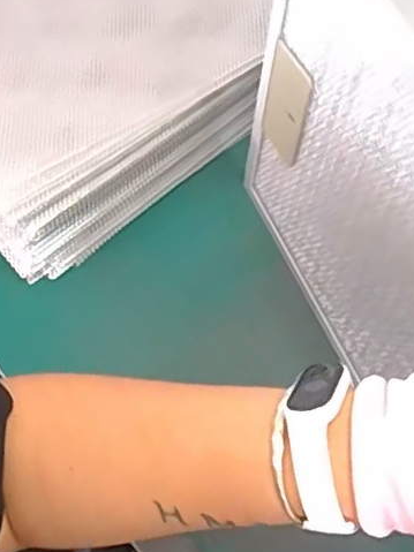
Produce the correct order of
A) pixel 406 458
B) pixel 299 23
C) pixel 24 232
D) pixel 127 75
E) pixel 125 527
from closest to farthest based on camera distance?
pixel 406 458 → pixel 125 527 → pixel 299 23 → pixel 24 232 → pixel 127 75

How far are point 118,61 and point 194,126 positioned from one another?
8.0 centimetres

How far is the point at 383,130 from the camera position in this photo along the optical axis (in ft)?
1.195

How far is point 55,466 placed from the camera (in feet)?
1.094

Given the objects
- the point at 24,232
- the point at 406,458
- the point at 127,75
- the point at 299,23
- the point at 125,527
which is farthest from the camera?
the point at 127,75

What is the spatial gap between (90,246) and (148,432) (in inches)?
9.89

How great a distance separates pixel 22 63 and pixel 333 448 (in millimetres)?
399

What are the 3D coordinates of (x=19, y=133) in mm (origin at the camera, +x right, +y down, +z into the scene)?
(-143, -108, 505)

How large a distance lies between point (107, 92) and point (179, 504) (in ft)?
1.097

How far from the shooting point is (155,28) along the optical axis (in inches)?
22.06

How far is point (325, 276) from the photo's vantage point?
1.635 feet

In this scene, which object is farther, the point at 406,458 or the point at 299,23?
the point at 299,23

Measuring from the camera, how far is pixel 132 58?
54.1 centimetres

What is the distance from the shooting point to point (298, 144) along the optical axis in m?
0.469

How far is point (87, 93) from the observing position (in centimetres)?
52.6

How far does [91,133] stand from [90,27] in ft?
0.355

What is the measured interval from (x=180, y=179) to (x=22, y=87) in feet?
0.488

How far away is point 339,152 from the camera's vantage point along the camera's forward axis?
41.5cm

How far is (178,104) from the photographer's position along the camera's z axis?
52.3 cm

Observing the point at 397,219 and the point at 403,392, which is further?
the point at 397,219

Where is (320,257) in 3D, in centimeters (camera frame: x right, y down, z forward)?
(7.9, -1.3, 49.6)

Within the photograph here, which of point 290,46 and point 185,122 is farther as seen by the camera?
point 185,122

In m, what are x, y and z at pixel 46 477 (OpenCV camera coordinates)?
(-0.083, 0.104, 0.338)
